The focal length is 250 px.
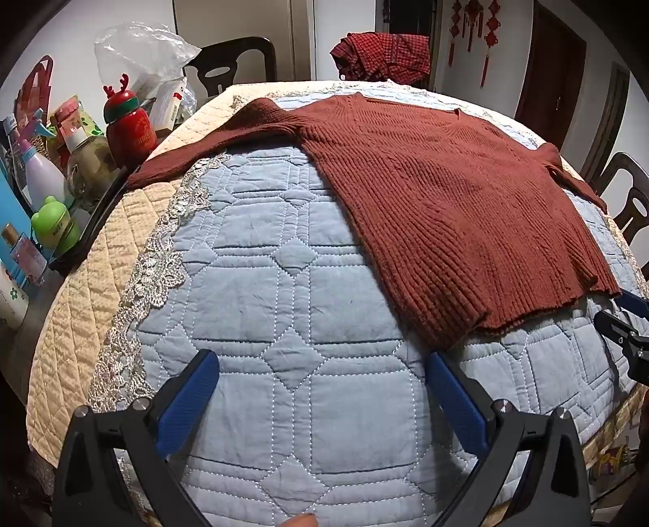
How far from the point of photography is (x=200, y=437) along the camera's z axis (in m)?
0.087

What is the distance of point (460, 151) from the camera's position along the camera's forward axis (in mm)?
228

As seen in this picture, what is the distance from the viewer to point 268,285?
0.439 feet

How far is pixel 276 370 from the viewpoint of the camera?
10.7cm

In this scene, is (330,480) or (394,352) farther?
(394,352)

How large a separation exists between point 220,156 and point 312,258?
0.170m

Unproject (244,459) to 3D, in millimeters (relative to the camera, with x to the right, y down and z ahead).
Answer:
(-33, 78, 83)

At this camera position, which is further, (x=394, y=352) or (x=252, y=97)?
(x=252, y=97)

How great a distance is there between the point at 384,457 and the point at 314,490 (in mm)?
33

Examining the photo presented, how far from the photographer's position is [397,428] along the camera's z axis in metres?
0.091

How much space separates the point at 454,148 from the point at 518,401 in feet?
0.864

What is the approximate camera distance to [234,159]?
21.8 cm

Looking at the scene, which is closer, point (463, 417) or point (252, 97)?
point (463, 417)

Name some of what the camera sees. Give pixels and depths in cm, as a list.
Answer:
- quilt (308, 284): 13.4 cm

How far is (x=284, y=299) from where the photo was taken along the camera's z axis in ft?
0.423

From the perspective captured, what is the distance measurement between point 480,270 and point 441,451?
10.4cm

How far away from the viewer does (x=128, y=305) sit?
0.400ft

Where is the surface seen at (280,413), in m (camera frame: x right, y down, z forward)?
(-0.017, 0.058, 0.096)
